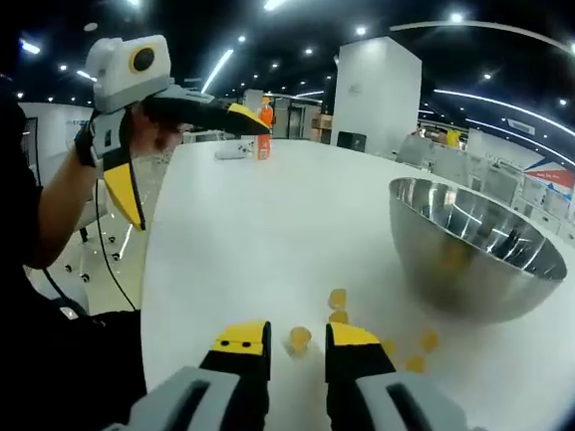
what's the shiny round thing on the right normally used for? Holding or mixing food
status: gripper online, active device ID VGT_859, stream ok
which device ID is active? The active device ID is VGT_859.
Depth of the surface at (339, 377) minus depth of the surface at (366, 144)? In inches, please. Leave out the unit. -106.6
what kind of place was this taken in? It's a large indoor space with a dark ceiling and bright strip lights, like an office or lab.
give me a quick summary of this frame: Yellow-tipped gripper fingers are over a white surface with small tan pieces and a shiny metal bowl, while a second gripper is held up at the left in a large, brightly lit room.
